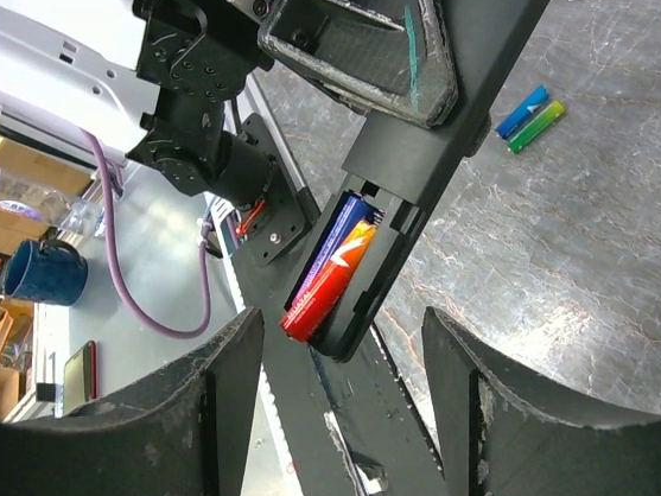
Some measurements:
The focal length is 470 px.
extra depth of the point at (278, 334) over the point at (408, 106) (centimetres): 29
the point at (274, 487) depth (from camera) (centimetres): 37
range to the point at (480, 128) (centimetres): 14
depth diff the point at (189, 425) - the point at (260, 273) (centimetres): -39
